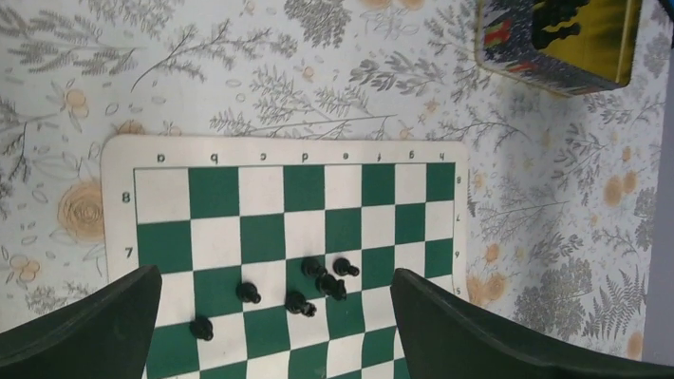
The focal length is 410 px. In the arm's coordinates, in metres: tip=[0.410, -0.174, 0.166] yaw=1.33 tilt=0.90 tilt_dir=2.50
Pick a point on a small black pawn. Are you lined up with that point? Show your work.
Small black pawn: pixel (201, 327)
Where the gripper would land if it went straight down: (180, 236)
Offset right in the picture ≈ 0.012 m
Offset up in the picture ≈ -0.065 m
Picture right, in the arm's axes = (cos(yaw), sin(yaw)) = (cos(1.33), sin(1.33)) = (0.238, 0.971)
Picture up, in the arm's axes = (-sin(yaw), cos(yaw)) = (-0.971, 0.238)
Move = offset right × picture right + offset up × picture up = 0.012 × (0.238, 0.971) + (-0.065) × (-0.971, 0.238) = (0.066, -0.004) m
Target = tip + move = (0.410, -0.174) + (0.066, -0.004) = (0.476, -0.178) m
Distance to move = √(0.066² + (-0.004)²) = 0.066 m
Lined up (within 0.02 m)? 0.066 ≥ 0.02, so no
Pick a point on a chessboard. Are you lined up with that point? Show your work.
Chessboard: pixel (276, 225)
Where the gripper would land if it went straight down: (180, 236)
Offset right in the picture ≈ 0.074 m
Offset up in the picture ≈ 0.006 m
Picture right, in the arm's axes = (cos(yaw), sin(yaw)) = (cos(1.33), sin(1.33)) = (0.238, 0.971)
Picture up, in the arm's axes = (-sin(yaw), cos(yaw)) = (-0.971, 0.238)
Move = offset right × picture right + offset up × picture up = 0.074 × (0.238, 0.971) + 0.006 × (-0.971, 0.238) = (0.012, 0.073) m
Target = tip + move = (0.410, -0.174) + (0.012, 0.073) = (0.422, -0.101) m
Distance to move = √(0.012² + 0.073²) = 0.074 m
Lined up (within 0.02 m)? 0.074 ≥ 0.02, so no
